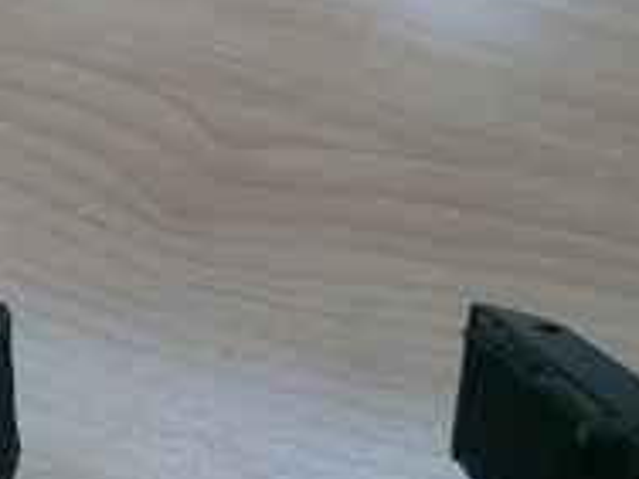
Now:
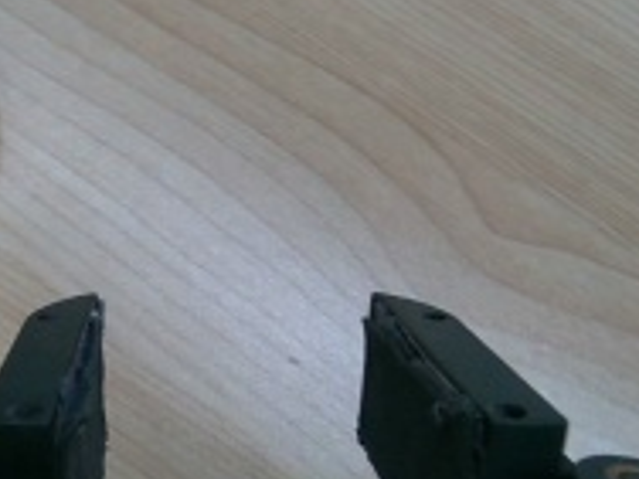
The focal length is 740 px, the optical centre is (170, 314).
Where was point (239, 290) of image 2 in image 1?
[2, 248]
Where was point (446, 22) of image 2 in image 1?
[147, 2]
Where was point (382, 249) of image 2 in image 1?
[132, 183]
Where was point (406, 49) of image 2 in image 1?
[116, 28]
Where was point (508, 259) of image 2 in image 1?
[249, 164]
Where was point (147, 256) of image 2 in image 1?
out of view
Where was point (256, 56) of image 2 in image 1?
out of view
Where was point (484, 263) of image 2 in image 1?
[228, 172]
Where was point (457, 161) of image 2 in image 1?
[182, 100]
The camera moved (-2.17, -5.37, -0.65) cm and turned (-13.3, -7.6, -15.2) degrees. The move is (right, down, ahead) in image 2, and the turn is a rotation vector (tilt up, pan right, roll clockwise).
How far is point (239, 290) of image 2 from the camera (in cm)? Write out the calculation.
Match in image 1: (2, 248)
Lens distortion: small
Without the rotation = (2, 248) rotated by (13.3, 7.6, 15.2) degrees = (143, 42)
Shift in y = 42 - 290 = -248 px
Pixels from centre = 42 - 314 = -272 px
Depth = (focal length * move down - pixels from centre * move ahead) / shift = (740 * (-5.37) - (-272) * (-0.65)) / (-248) = (-3973.8 - 176.8) / (-248) = -4150.6 / (-248) = 16.7 cm
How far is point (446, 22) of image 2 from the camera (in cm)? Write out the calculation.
Match in image 1: (147, 2)
Lens distortion: small
Without the rotation = (147, 2) rotated by (13.3, 7.6, 15.2) degrees = (369, -211)
Shift in y = -211 - 22 = -233 px
Pixels from centre = -211 - 314 = -525 px
Depth = (focal length * move down - pixels from centre * move ahead) / shift = (740 * (-5.37) - (-525) * (-0.65)) / (-233) = (-3973.8 - 341.25) / (-233) = -4315.05 / (-233) = 18.5 cm
